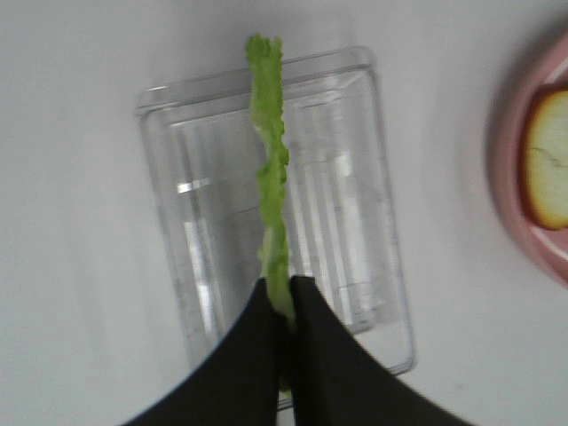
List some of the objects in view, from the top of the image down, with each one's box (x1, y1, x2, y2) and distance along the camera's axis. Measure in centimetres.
- pink bowl: [489, 35, 568, 286], 31.9 cm
- clear plastic container: [137, 47, 414, 374], 28.8 cm
- yellow food piece: [524, 91, 568, 229], 29.3 cm

